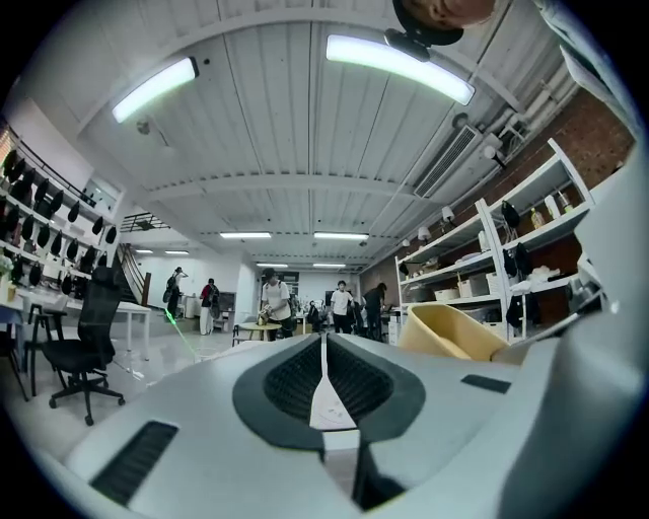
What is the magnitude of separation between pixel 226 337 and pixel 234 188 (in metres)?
3.752

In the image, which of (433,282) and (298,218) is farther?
(298,218)

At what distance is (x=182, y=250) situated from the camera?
4180 mm

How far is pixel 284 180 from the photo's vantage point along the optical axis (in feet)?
6.925

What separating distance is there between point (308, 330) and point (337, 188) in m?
3.403

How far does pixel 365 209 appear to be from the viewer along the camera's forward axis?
10.088 feet

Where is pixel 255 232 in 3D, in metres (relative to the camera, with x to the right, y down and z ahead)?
(-1.498, -0.592, 3.140)

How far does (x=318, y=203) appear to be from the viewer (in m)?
2.900

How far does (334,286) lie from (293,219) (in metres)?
3.240

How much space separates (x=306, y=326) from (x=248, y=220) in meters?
3.052

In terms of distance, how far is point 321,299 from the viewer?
5.599 metres

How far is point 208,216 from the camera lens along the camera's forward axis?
10.083 ft

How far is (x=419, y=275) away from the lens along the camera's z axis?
2.432m

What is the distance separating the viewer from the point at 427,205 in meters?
2.780

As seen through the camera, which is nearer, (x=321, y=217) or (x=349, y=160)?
(x=349, y=160)

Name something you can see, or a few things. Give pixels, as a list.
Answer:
- container [450, 330]

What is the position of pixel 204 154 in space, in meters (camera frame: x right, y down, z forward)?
(-1.696, -1.495, 1.586)

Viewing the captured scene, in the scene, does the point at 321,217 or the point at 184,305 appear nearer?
the point at 321,217
